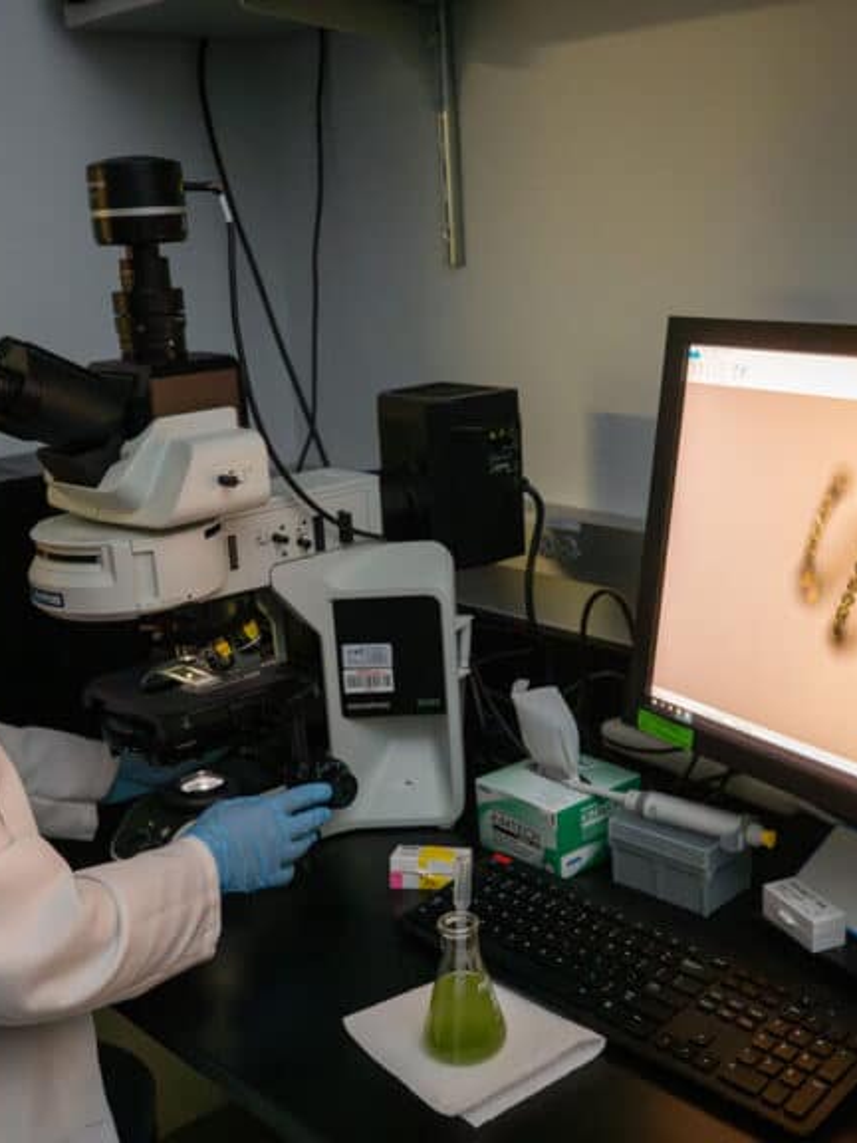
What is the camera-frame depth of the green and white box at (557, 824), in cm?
120.9
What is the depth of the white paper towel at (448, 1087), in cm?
90.7
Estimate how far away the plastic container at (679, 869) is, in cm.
112.7
